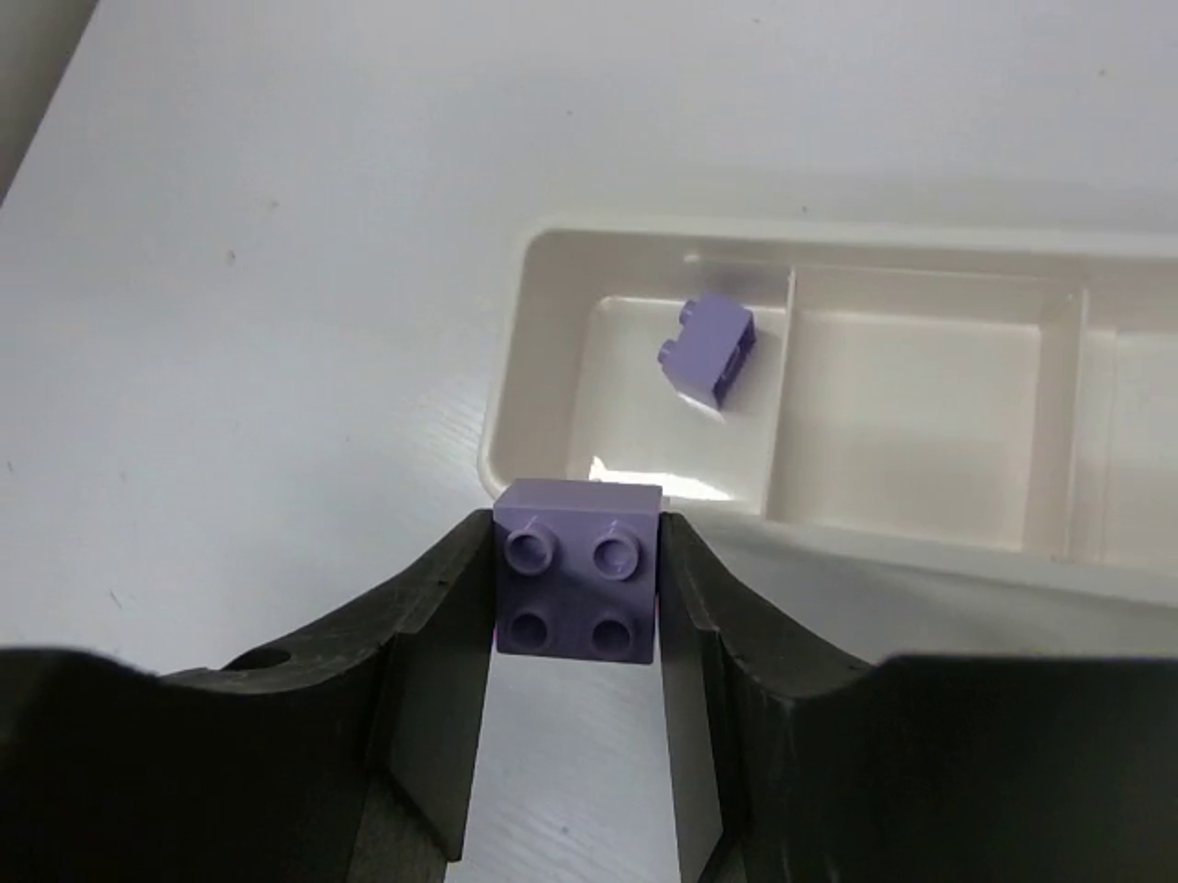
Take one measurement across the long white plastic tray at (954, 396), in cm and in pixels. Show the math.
True size ~ 9.6 cm
Edge pixels: (827, 551), (842, 228)
Apparent size = sqrt((842 - 827)**2 + (551 - 228)**2) = 323 px
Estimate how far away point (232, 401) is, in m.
0.330
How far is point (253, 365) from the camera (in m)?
0.331
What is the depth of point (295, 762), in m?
0.053
